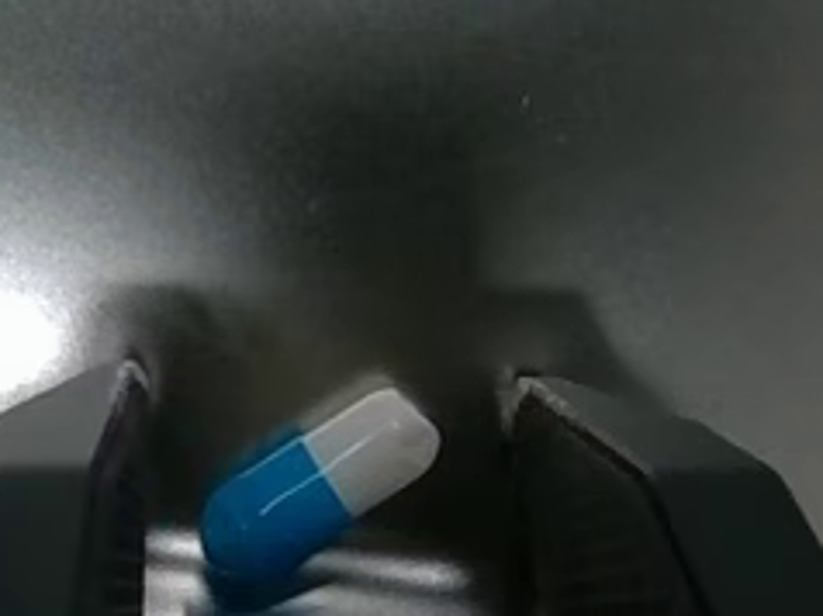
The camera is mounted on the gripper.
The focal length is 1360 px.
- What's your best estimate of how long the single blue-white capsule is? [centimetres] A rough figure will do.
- Approximately 2 cm.
